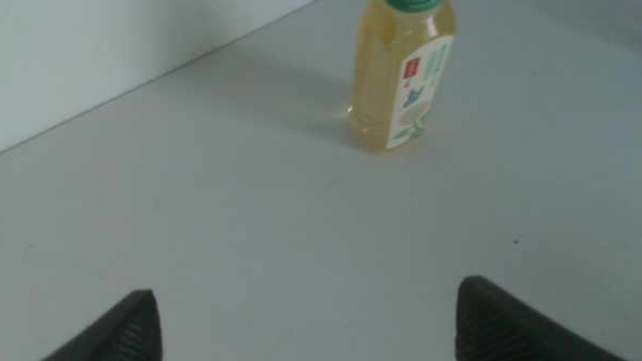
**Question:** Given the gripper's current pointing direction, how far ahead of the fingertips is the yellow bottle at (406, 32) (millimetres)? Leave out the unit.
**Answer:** 251

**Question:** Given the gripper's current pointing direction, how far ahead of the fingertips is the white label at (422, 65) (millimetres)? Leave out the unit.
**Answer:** 265

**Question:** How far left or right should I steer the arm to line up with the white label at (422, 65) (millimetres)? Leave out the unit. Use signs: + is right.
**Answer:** +87

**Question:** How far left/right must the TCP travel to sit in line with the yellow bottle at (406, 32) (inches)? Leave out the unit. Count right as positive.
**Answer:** +2.8

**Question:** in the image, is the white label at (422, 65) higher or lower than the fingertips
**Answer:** higher

